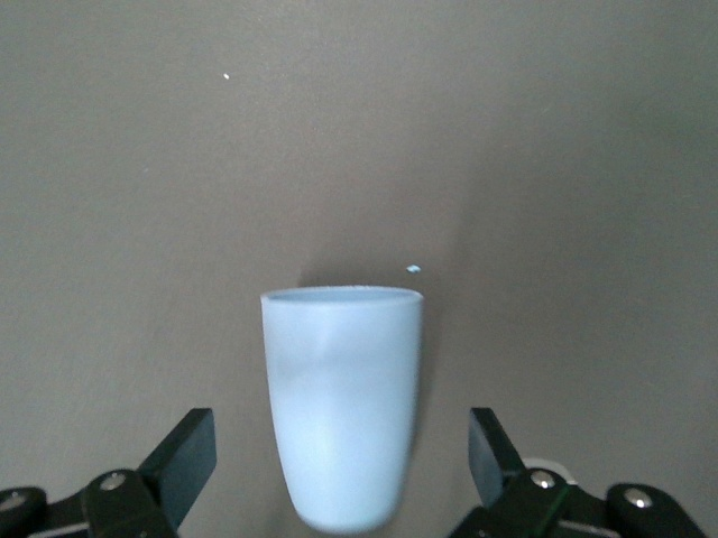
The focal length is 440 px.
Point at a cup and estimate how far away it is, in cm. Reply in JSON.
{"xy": [342, 344], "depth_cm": 20.8}
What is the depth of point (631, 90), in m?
0.291
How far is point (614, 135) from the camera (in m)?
0.287
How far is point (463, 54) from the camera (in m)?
0.281
